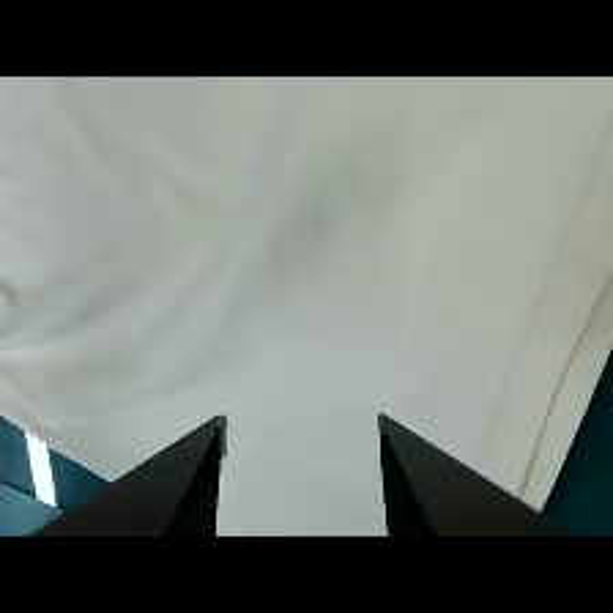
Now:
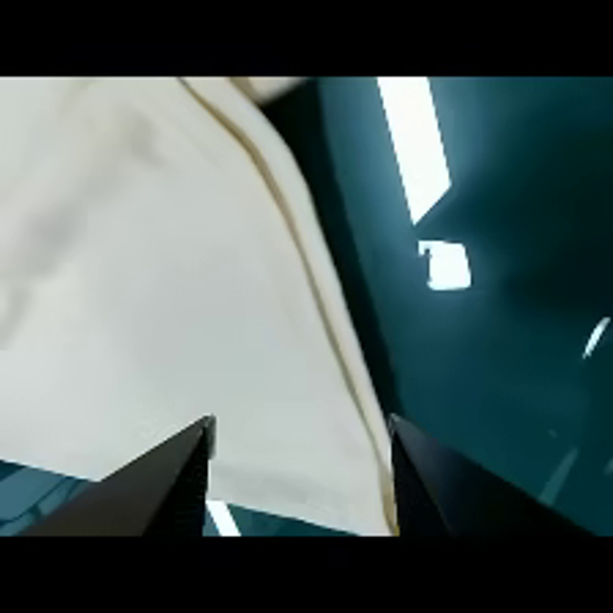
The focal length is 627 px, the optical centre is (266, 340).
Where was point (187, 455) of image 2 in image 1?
on the gripper
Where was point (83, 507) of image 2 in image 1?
on the gripper
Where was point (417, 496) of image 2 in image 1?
on the gripper
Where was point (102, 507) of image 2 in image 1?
on the gripper
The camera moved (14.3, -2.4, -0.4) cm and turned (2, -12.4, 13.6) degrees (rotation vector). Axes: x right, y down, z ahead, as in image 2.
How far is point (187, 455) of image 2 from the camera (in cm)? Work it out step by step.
Same point in image 1: it moves with the camera, so can't triangulate
Depth by eye ~ 14.0 cm
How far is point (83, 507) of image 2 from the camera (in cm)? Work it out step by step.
Same point in image 1: it moves with the camera, so can't triangulate
Depth by eye ~ 11.2 cm
